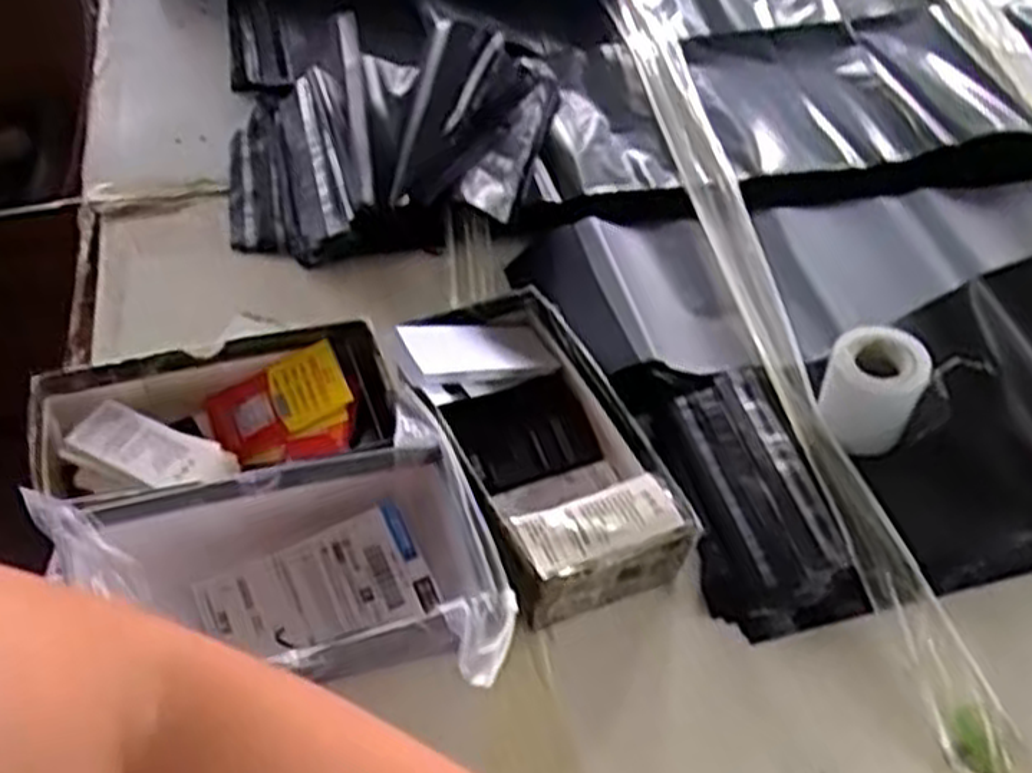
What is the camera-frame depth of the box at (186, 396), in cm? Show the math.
Opposite edges: (27, 442), (390, 375)
Actual size parallel to the image plane ≈ 23.5 cm
Size in the image = √((390 − 27)² + (442 − 375)²) = 369 px
Focal length ≈ 1020 px
Depth = focal length × actual size / size in the image = 1020 × 23.5 / 369 = 65.0 cm
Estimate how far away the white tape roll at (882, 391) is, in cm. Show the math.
Opposite edges: (875, 325), (875, 457)
Actual size parallel to the image plane ≈ 8.3 cm
Size in the image = 457 − 325 = 132 px
Depth = focal length × actual size / size in the image = 1020 × 8.3 / 132 = 64.1 cm
